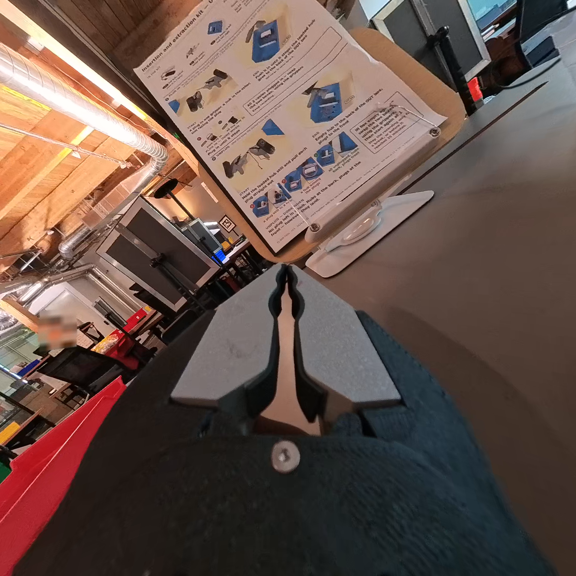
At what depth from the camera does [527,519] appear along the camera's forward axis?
0.095 metres

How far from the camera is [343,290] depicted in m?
0.333

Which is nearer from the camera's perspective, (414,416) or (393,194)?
(414,416)

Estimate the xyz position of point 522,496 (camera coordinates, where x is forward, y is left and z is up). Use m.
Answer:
(0.101, -0.098, -0.087)

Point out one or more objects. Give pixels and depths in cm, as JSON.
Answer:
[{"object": "instruction sheet", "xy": [280, 124], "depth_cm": 35.6}, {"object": "grey table", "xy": [467, 280], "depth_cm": 20.8}]

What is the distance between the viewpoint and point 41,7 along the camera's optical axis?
64.44 inches

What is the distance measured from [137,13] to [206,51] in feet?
13.508

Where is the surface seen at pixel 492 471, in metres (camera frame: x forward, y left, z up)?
(0.112, -0.094, -0.085)

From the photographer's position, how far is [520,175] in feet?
0.915

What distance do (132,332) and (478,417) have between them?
2835 millimetres

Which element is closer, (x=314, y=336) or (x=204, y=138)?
(x=314, y=336)

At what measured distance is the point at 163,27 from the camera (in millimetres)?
3025

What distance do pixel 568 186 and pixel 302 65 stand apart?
367 millimetres

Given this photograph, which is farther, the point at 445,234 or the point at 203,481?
the point at 445,234

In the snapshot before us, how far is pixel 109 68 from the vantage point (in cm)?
255.4

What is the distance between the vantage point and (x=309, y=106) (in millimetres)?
353

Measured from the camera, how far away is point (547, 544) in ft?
0.291

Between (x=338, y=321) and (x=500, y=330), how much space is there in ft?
0.456
